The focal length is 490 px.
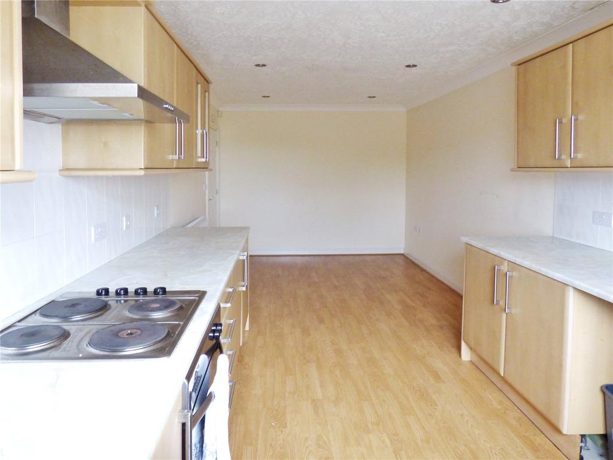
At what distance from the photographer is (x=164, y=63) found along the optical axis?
250 cm

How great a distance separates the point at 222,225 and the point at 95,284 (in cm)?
585

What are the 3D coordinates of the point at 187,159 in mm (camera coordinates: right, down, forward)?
(-748, -441, 3078)

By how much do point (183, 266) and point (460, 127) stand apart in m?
3.96

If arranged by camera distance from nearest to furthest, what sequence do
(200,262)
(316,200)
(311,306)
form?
(200,262), (311,306), (316,200)

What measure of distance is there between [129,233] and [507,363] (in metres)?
2.35

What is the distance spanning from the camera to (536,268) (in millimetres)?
2475

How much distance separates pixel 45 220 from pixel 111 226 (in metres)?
0.73

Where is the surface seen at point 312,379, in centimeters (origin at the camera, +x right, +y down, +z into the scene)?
(4, 98, 324)

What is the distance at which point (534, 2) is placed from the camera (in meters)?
2.93

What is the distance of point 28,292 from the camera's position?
70.0 inches

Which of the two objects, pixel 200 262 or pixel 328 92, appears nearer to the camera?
pixel 200 262

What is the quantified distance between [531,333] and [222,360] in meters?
1.68

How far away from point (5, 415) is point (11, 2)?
876mm

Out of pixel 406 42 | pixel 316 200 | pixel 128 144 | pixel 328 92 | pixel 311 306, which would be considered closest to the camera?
pixel 128 144

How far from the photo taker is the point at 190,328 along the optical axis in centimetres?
159

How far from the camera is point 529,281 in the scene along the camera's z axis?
8.37 ft

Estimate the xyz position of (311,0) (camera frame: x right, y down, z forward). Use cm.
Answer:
(3, -137, 294)

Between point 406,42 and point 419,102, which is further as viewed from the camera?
point 419,102

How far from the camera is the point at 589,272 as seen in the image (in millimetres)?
2311

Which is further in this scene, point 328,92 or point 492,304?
point 328,92

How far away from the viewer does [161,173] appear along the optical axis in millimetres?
2473

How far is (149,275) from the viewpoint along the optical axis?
2.33m
